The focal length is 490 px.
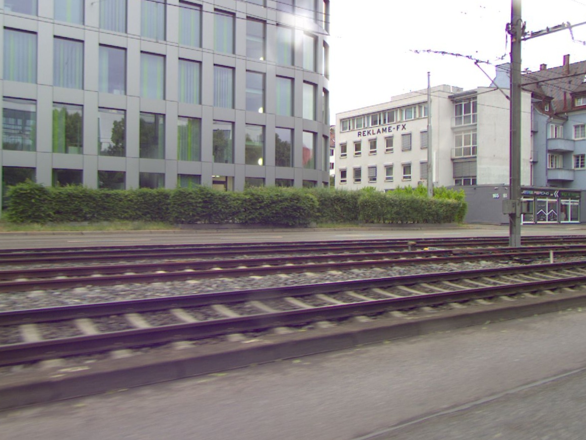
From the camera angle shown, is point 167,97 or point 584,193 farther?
point 584,193

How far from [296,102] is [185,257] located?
26478 mm

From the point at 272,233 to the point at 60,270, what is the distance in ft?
39.8

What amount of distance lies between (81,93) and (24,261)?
19296 millimetres

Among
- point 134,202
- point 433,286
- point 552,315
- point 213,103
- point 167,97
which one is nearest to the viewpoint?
point 552,315

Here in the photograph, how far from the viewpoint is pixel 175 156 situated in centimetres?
2985

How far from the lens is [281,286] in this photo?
7.72 meters

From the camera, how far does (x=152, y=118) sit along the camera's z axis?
107 ft

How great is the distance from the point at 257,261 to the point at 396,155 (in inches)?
1821

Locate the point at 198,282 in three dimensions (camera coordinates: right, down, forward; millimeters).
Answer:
(-1602, 1012, 8180)

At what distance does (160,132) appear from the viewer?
95.9ft

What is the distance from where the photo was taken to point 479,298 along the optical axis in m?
7.87

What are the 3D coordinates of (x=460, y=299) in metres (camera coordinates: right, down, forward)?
(2.46, 1.14, 7.79)

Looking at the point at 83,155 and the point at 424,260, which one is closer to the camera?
the point at 424,260

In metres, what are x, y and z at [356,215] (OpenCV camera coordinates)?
(3.81, -0.31, 31.15)

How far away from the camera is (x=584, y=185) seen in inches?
2123

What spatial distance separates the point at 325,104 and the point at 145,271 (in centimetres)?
3330

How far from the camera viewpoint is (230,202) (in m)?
23.6

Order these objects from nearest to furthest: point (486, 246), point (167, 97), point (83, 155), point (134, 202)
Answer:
point (486, 246) < point (134, 202) < point (83, 155) < point (167, 97)

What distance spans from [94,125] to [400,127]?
121 ft

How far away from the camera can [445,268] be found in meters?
10.3

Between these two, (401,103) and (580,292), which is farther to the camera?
(401,103)

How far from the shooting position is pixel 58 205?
66.4 feet
